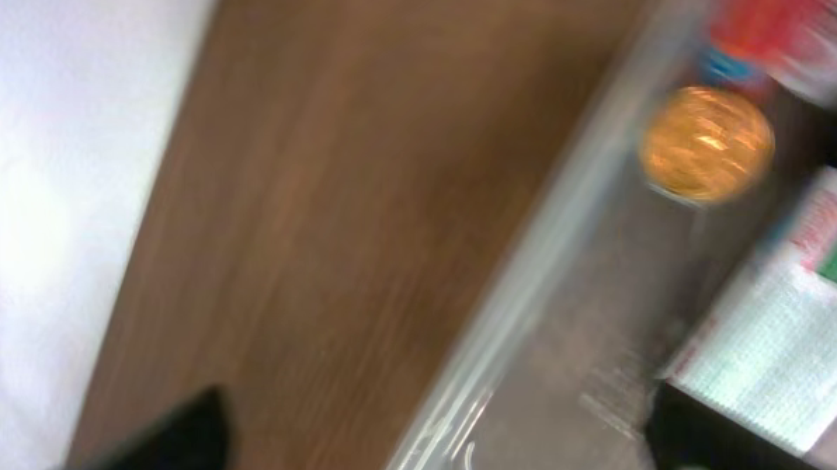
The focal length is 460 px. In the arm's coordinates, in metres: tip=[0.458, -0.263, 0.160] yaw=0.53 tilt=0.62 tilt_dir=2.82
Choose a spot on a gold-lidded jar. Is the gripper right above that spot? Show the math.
Gold-lidded jar: pixel (708, 146)
Going straight down, the gripper lands at: (570, 310)
Offset right in the picture: about 0.059 m
Offset up in the picture: about 0.072 m
Picture right, in the arm's axes = (cos(yaw), sin(yaw)) = (cos(0.53), sin(0.53)) = (0.863, 0.506)
Picture up, in the arm's axes = (-sin(yaw), cos(yaw)) = (-0.506, 0.863)
Move = offset right * picture right + offset up * picture up = 0.059 * (0.863, 0.506) + 0.072 * (-0.506, 0.863) = (0.014, 0.092) m
Target = tip + move = (0.458, -0.263) + (0.014, 0.092) = (0.472, -0.171) m
Length of the move = sqrt(0.014^2 + 0.092^2) = 0.093 m
Lined up (within 0.02 m)? 0.093 >= 0.02, so no
